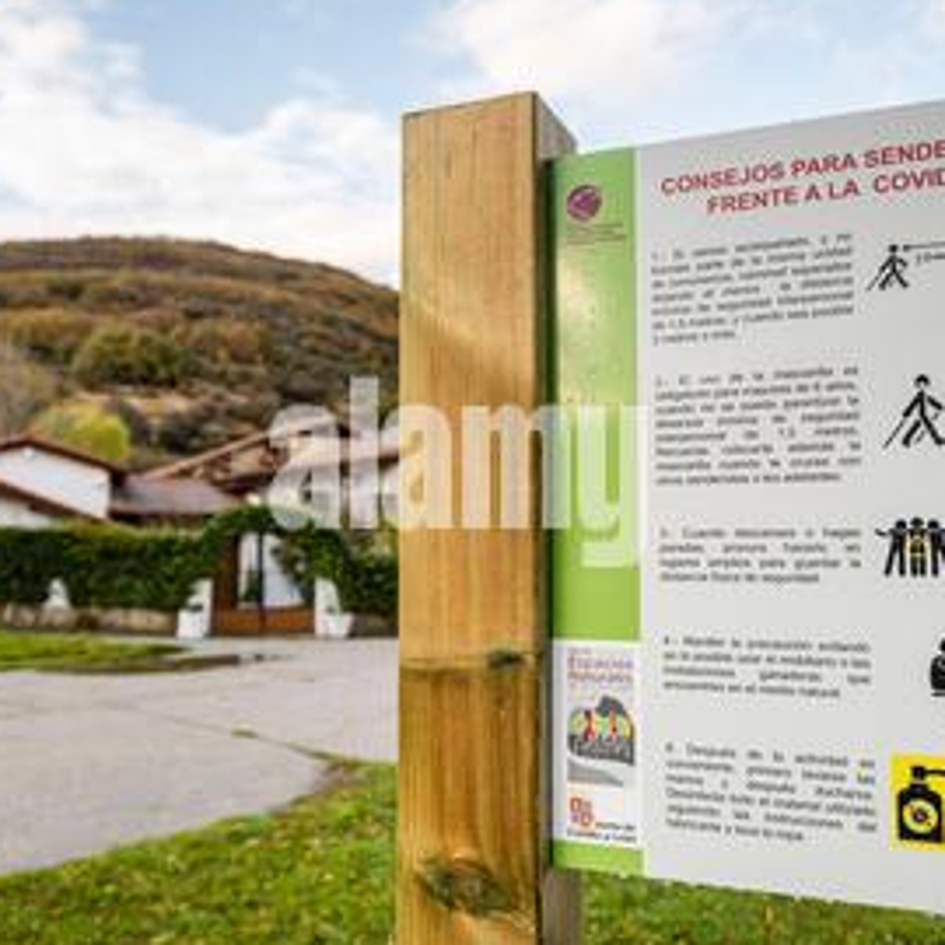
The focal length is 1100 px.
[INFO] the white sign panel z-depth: 796 mm.
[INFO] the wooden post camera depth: 871 mm.
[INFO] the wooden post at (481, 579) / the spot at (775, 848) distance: 299 mm.
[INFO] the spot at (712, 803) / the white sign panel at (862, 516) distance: 241 mm.
